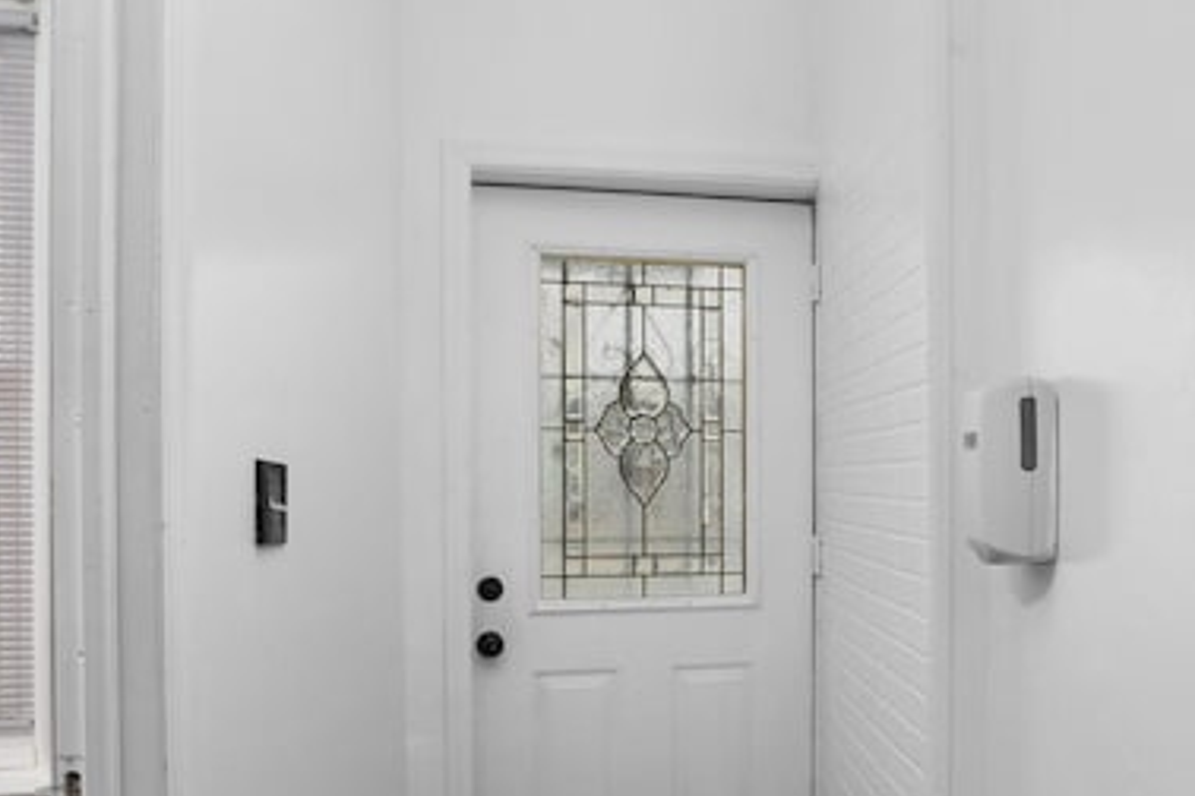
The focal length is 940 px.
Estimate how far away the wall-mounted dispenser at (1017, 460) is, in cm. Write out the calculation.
Opposite edges: (1011, 379), (1010, 565)
Physical size ≈ 26.6 cm
Apparent size = √((1011 - 1010)² + (565 - 379)²) = 186 px
Distance from the camera = focal length · physical size / apparent size = 940 · 26.6 / 186 = 134.4 cm
